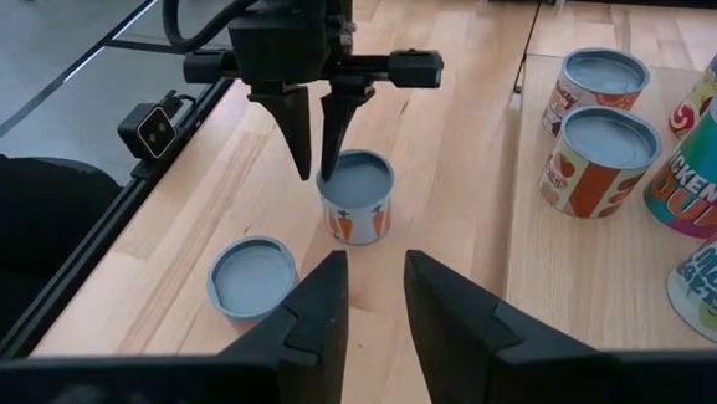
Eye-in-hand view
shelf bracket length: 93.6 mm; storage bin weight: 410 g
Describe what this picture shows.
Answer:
A black robot gripper hangs over a small can with carrots on its label, with another can nearby and a group of colourful cans to the right on a wooden surface.
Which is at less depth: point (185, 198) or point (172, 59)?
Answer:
Point (185, 198)
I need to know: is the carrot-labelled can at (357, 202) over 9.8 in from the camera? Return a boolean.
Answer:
True
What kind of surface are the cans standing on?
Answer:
They are standing on a light wooden surface.
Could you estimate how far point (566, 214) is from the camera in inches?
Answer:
12.3 in
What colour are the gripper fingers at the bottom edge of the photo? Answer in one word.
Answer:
Black
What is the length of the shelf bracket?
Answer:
93.6 mm
